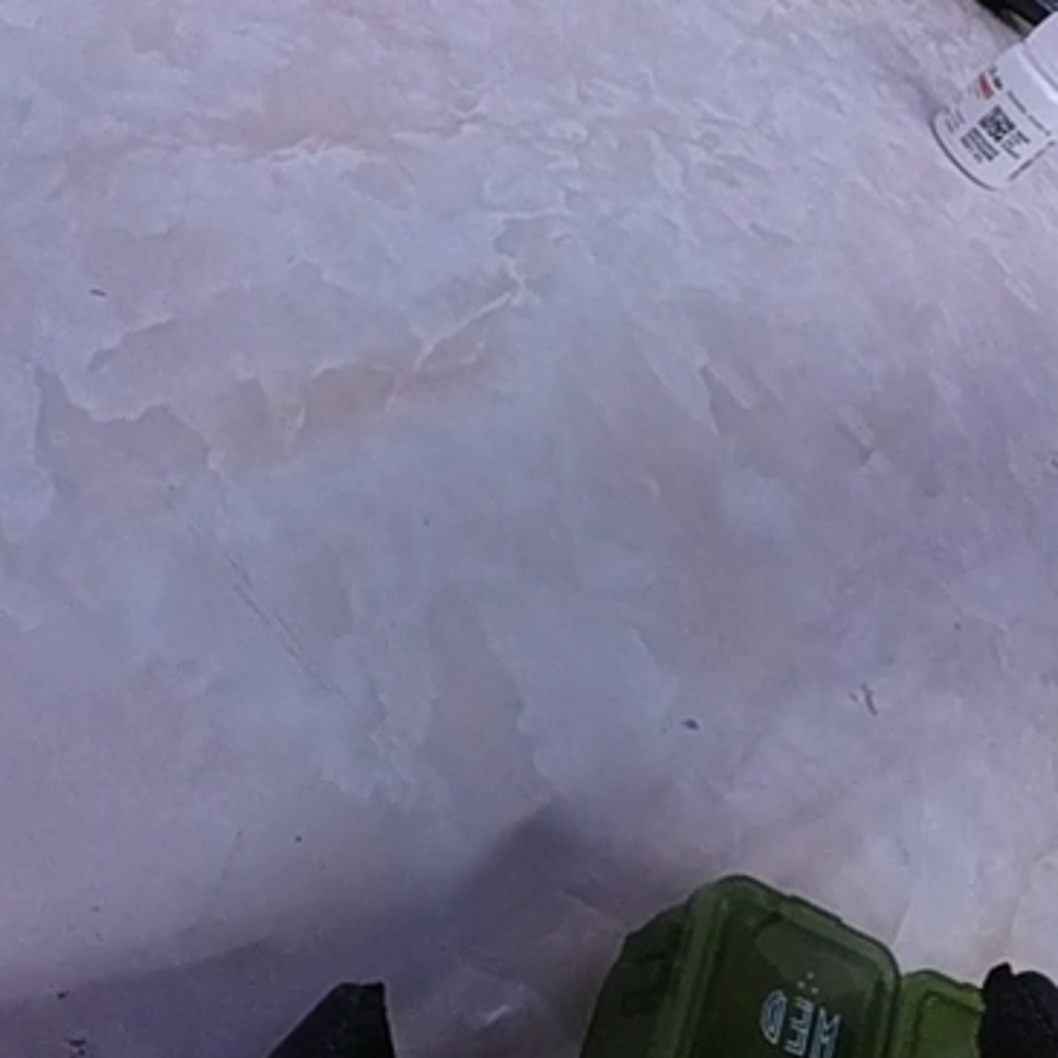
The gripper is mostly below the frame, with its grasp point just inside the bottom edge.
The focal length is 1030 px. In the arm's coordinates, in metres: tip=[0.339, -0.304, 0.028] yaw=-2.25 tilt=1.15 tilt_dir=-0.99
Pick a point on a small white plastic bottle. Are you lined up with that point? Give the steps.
Small white plastic bottle: pixel (1042, 82)
Spot straight below the gripper: (689, 1031)
Gap right in the picture ~ 0.123 m
Gap up in the picture ~ 0.255 m
Picture right, in the arm's axes = (cos(yaw), sin(yaw)) = (cos(-2.25), sin(-2.25)) = (-0.628, -0.778)
Picture up, in the arm's axes = (-sin(yaw), cos(yaw)) = (0.778, -0.628)
Move = gap right * picture right + gap up * picture up = 0.123 * (-0.628, -0.778) + 0.255 * (0.778, -0.628) = (0.121, -0.256) m
New position = tip + move = (0.339, -0.304) + (0.121, -0.256) = (0.460, -0.560) m
Length of the move = sqrt(0.121**2 + (-0.256)**2) = 0.283 m
Lined up (within 0.02 m)? 0.283 >= 0.02, so no
